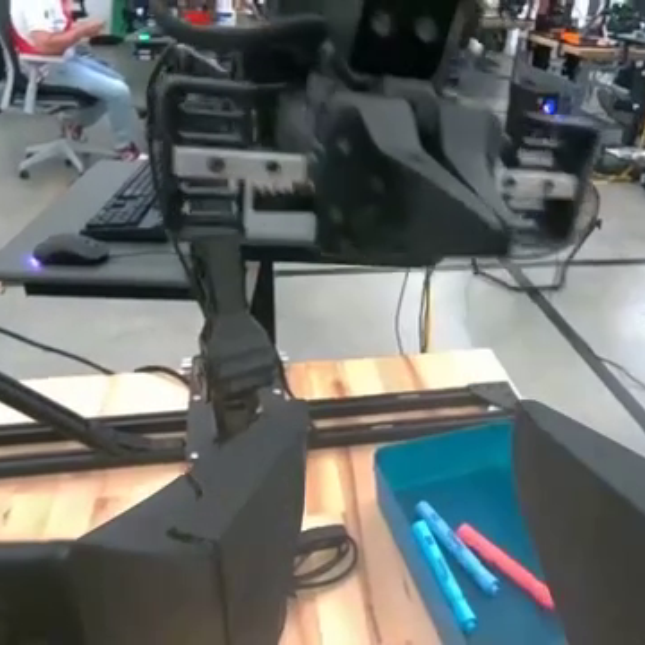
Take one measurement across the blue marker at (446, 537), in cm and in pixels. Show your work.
Real size ~ 12.1 cm
Opposite edges: (417, 504), (496, 592)
Size in the image = sqrt((496 - 417)**2 + (592 - 504)**2) = 118 px
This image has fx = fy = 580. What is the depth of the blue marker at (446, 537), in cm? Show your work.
Distance = focal length * real size / size in the image = 580 * 12.1 / 118 = 59.5 cm
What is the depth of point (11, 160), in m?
4.075
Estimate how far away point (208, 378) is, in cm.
64.9
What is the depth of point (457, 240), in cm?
18.7
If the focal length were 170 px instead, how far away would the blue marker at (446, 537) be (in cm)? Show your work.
Distance = focal length * real size / size in the image = 170 * 12.1 / 118 = 17.4 cm
